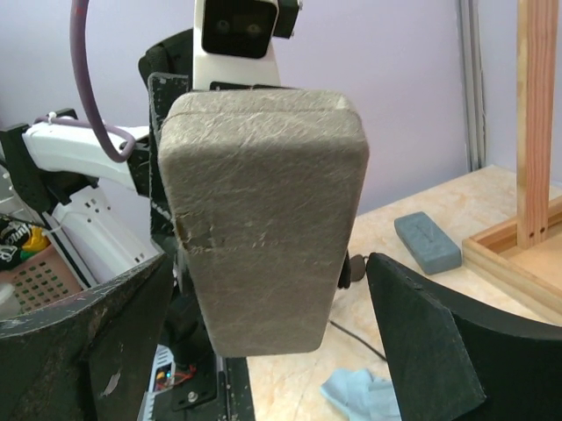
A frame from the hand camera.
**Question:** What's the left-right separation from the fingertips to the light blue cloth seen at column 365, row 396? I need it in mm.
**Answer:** It's 113 mm to the right.

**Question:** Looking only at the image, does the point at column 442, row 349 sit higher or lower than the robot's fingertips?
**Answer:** In the image, the point at column 442, row 349 appears lower than the robot's fingertips.

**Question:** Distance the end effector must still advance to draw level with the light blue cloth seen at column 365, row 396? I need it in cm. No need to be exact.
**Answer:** Looks like 2 cm.

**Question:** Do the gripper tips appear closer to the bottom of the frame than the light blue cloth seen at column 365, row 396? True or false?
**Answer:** False.

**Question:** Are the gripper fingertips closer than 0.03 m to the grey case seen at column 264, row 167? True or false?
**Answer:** False

